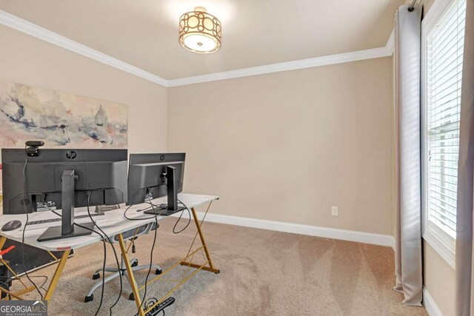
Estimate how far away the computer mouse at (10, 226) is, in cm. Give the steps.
Endpoints: (1, 229), (21, 222)
Real size ≈ 13.5 cm
Apparent size = √((21 - 1)² + (229 - 222)²) = 21 px
Focal length ≈ 240 px
Depth = focal length · real size / apparent size = 240 · 13.5 / 21 = 154.3 cm
